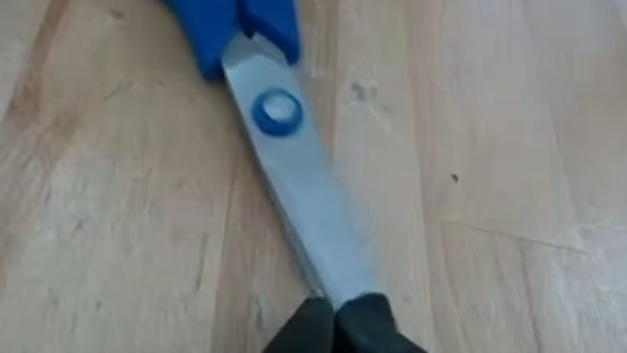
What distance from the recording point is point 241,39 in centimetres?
17.2

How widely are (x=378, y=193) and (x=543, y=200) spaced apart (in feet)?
0.21

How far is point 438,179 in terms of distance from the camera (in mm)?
187

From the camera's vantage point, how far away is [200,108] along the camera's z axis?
0.17m

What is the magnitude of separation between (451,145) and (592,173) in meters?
0.06

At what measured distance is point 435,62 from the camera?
0.22 metres

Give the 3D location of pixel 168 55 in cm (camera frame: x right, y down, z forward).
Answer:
(-4.5, -3.7, 17.5)

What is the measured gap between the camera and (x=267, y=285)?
14.4 cm

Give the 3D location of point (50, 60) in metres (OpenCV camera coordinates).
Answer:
(-0.075, -0.033, 0.159)

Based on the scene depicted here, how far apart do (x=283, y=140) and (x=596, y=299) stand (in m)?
0.11

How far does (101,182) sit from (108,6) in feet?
0.21

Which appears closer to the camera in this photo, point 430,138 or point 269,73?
point 269,73

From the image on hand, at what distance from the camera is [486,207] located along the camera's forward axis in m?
0.19

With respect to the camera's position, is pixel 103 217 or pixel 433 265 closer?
pixel 103 217

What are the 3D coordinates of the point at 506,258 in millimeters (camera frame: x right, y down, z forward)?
(59, 25, 179)

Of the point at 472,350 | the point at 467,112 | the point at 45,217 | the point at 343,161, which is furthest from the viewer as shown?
the point at 467,112

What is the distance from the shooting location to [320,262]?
0.475ft

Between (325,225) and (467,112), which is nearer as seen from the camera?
(325,225)

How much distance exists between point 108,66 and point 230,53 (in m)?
0.04

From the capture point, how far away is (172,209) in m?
0.15

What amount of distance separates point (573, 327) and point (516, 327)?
2.0 centimetres

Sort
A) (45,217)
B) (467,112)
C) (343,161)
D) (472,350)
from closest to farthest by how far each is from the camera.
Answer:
(45,217) → (472,350) → (343,161) → (467,112)

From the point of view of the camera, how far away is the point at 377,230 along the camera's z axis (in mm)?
168
